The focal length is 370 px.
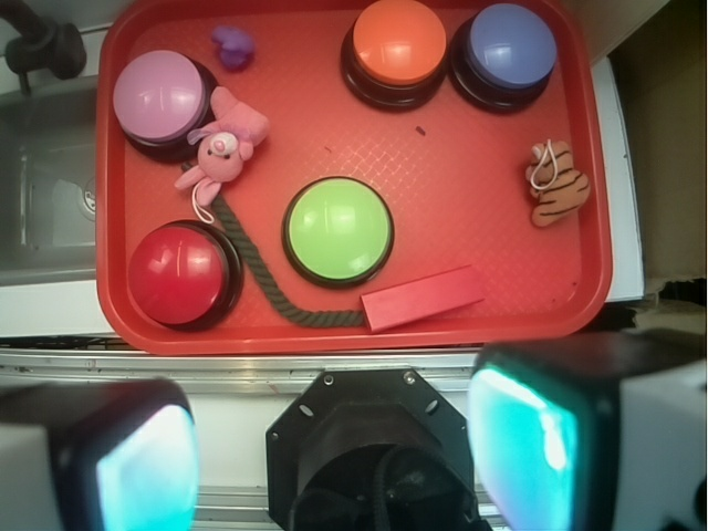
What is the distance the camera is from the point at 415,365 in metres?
0.285

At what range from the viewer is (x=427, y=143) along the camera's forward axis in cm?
29.9

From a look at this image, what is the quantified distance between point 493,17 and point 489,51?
0.032 m

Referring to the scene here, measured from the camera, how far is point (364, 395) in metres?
0.264

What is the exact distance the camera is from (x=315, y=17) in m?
0.305

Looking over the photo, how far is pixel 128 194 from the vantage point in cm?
29.6

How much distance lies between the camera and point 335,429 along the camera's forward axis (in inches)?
8.85

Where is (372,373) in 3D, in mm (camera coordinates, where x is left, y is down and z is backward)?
(-27, 76, -271)

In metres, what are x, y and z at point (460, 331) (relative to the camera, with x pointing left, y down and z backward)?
(-0.096, 0.047, -0.281)

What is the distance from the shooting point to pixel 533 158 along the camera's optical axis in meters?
0.279

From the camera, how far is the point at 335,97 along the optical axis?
0.301m

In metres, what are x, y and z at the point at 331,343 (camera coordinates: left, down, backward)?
(0.004, 0.056, -0.282)

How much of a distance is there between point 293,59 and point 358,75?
63 millimetres

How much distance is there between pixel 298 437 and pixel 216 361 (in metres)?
0.087

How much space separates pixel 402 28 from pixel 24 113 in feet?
1.113

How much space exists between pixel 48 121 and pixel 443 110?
348mm

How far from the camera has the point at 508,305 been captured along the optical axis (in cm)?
29.4

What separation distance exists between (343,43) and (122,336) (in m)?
0.299
